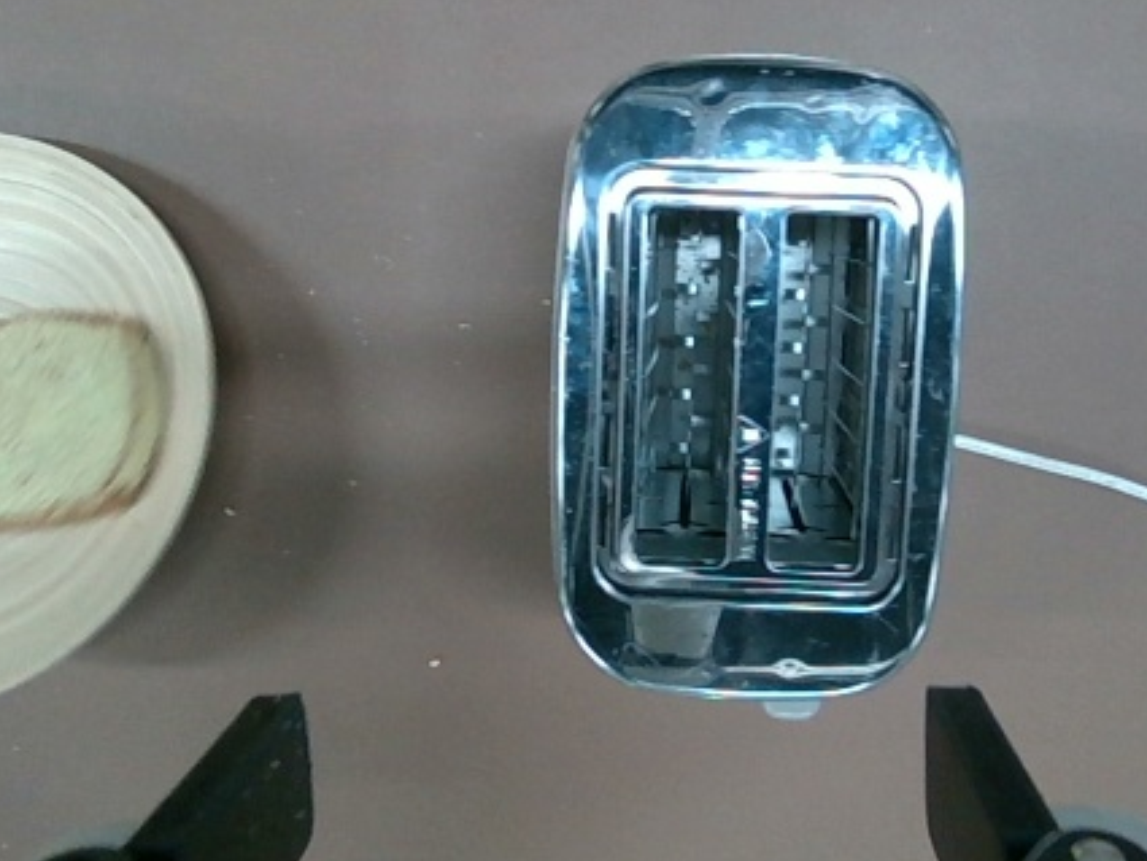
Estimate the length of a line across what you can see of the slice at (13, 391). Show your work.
Real span ≈ 11.6 cm
Endpoints: (6, 318), (26, 528)
Span in pixels = √((26 - 6)² + (528 - 318)²) = 211 px
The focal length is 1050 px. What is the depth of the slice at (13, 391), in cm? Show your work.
Distance = focal length × real span / span in pixels = 1050 × 11.6 / 211 = 57.7 cm
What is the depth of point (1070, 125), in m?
0.560
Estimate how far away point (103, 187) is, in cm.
54.2
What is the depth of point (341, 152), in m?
0.570
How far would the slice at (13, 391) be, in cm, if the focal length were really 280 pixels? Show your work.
Distance = focal length × real span / span in pixels = 280 × 11.6 / 211 = 15.4 cm
